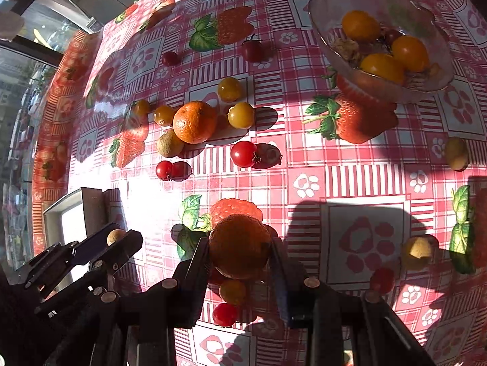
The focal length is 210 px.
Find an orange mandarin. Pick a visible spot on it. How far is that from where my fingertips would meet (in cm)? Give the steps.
Where the fingertips would meet: pixel (241, 249), depth: about 12.9 cm
Orange mandarin: pixel (239, 247), depth: about 10.2 cm
Ahead = object depth - fingertip depth = 10.2 - 12.9 = -2.7 cm
Right of the fingertips: about -0.1 cm
Down from the fingertips: about -0.9 cm
Straight-line distance = sqrt(ahead^2 + right^2 + down^2) = sqrt((-2.7)^2 + (-0.1)^2 + (-0.9)^2) = 2.8 cm
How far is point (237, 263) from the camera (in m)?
0.10
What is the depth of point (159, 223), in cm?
20.3
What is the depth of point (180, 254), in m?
0.19
